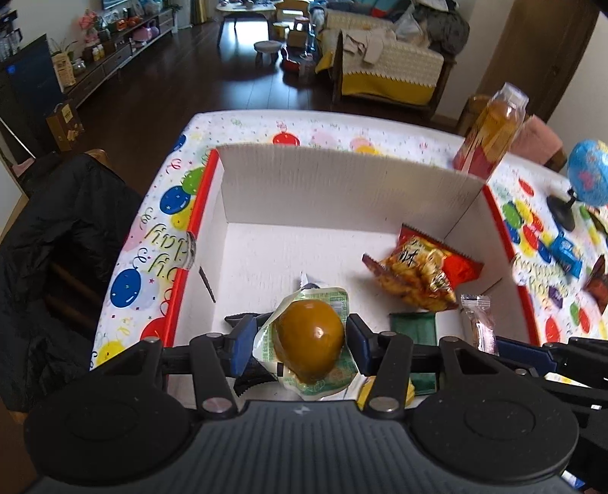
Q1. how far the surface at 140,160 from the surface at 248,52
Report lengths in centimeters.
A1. ~187.7 centimetres

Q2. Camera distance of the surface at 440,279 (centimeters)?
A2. ~22.9 centimetres

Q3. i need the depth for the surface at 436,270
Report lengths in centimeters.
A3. ~23.2 centimetres

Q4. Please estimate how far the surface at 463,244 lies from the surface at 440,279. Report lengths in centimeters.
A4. ~9.8 centimetres

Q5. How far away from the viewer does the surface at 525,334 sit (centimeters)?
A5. ~17.8 centimetres

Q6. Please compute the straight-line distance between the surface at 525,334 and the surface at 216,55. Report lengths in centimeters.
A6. ~317.1 centimetres

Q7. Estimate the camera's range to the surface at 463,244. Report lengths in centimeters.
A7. ~29.3 centimetres

